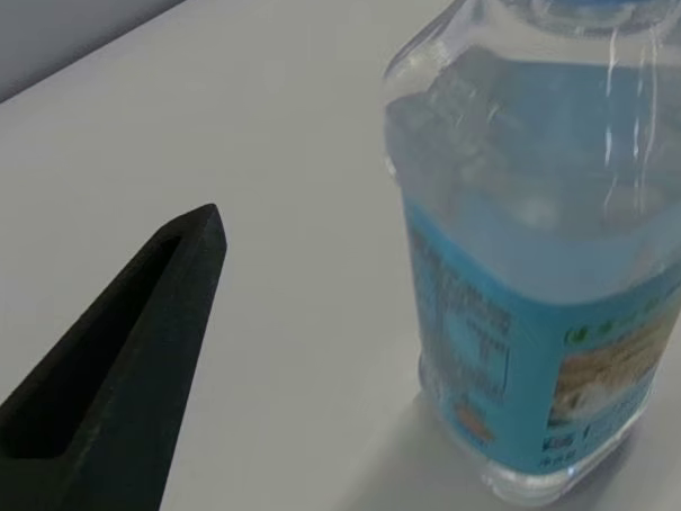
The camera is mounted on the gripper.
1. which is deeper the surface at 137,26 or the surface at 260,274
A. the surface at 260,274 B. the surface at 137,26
B. the surface at 137,26
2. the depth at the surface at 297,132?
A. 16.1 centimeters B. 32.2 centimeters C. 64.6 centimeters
B. 32.2 centimeters
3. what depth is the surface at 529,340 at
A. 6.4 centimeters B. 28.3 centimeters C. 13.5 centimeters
C. 13.5 centimeters
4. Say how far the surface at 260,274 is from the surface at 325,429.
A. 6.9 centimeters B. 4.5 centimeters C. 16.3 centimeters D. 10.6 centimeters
A. 6.9 centimeters
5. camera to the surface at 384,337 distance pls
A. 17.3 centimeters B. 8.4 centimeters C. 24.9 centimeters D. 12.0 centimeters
C. 24.9 centimeters
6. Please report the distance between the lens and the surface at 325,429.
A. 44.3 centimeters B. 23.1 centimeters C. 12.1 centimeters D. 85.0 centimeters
B. 23.1 centimeters
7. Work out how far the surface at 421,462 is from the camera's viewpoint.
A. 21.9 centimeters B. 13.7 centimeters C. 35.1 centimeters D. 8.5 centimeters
A. 21.9 centimeters
